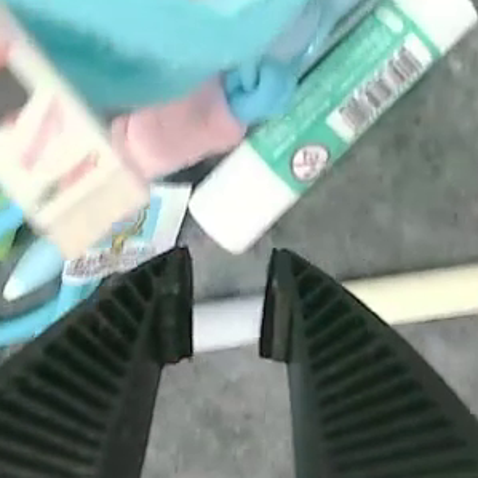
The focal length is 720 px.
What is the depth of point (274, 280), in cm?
12.2
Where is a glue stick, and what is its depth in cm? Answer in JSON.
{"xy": [426, 15], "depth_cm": 16.6}
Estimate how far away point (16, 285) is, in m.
0.187
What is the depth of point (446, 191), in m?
0.193
